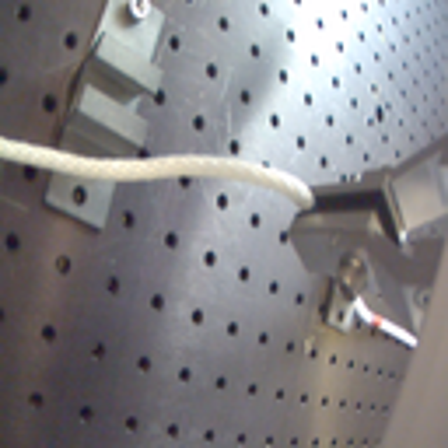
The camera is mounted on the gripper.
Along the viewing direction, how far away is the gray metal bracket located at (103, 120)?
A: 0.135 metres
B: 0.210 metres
A

